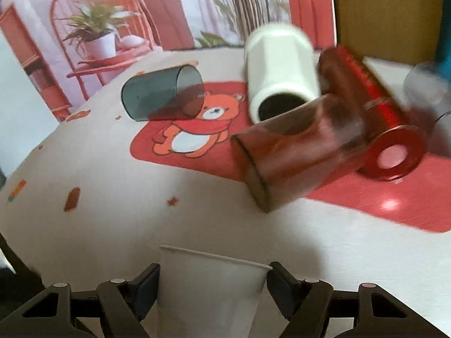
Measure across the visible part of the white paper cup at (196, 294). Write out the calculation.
Real size ≈ 4.8 cm
Edge pixels: (158, 292), (260, 298)
Size in the image = √((260 − 158)² + (298 − 292)²) = 102 px
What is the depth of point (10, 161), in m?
1.15
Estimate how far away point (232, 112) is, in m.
0.31
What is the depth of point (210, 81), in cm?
37.4
